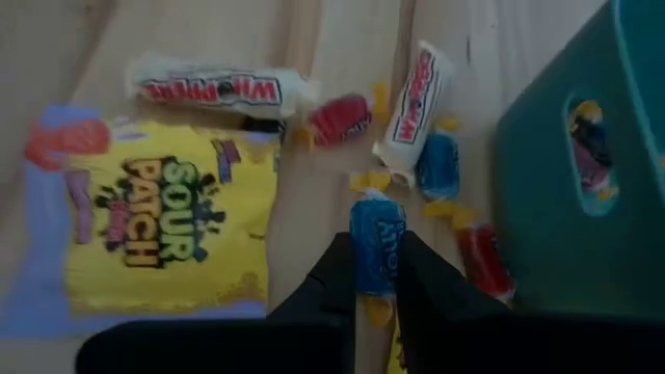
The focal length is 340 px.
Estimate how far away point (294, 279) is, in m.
0.133
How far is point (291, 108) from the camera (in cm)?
12.6
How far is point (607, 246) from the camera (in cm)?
10.5
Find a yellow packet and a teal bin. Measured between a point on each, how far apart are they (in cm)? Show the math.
Yellow packet: at (179, 188), depth ≈ 11.9 cm
Teal bin: at (580, 233), depth ≈ 11.5 cm
Offset in the image plane ≈ 14.0 cm
Depth offset = 11.9 − 11.5 = 0.4 cm
Total distance = √(offset in the image plane² + depth offset²) = √(14.0² + 0.4²) = 14.0 cm
